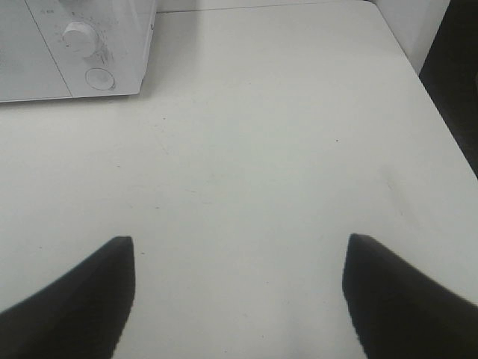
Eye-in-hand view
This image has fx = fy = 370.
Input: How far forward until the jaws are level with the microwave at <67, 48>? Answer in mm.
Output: 359 millimeters
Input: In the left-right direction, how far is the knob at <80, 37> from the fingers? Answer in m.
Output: left by 0.173 meters
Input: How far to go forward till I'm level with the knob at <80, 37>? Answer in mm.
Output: 353 millimeters
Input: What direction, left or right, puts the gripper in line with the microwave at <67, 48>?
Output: left
